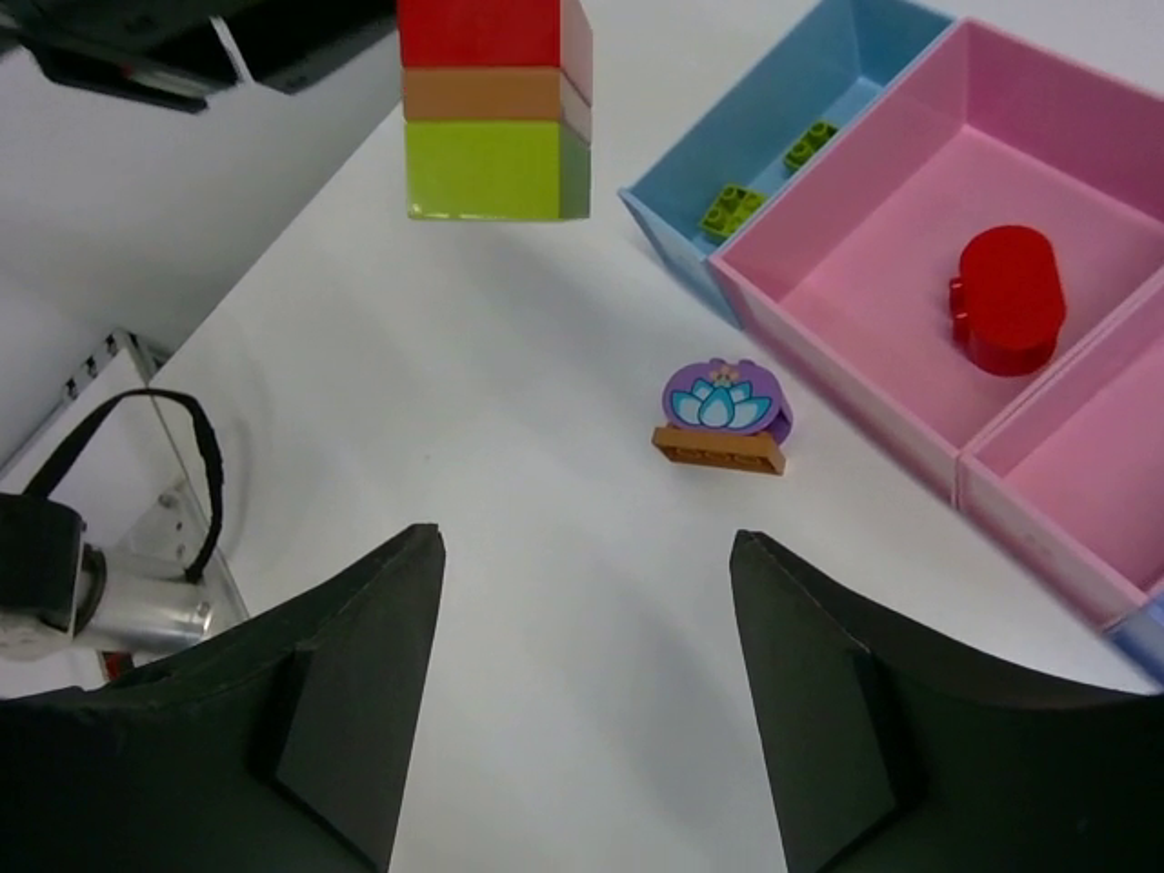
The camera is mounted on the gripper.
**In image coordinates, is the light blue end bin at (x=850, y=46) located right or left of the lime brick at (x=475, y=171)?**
Right.

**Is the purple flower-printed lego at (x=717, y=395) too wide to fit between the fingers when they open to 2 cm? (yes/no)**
Yes.

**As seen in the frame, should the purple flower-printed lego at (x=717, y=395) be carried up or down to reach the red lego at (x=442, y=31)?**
Up.

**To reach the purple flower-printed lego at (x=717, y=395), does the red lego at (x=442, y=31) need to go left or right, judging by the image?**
Right.

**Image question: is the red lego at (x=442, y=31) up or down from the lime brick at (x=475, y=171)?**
Up.

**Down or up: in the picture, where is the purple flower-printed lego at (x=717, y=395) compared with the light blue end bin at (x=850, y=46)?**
Down.

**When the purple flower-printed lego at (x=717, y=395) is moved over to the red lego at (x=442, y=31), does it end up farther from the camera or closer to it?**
Closer.

